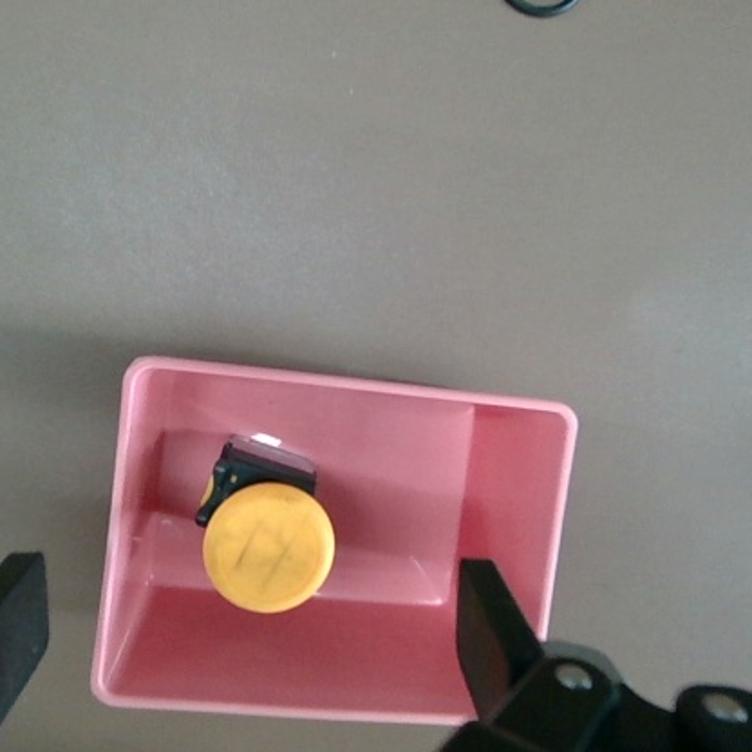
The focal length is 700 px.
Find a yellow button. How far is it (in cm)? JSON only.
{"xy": [270, 543], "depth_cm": 20.3}
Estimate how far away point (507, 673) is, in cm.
11.4
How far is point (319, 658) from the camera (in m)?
0.25
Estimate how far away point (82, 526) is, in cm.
27.7
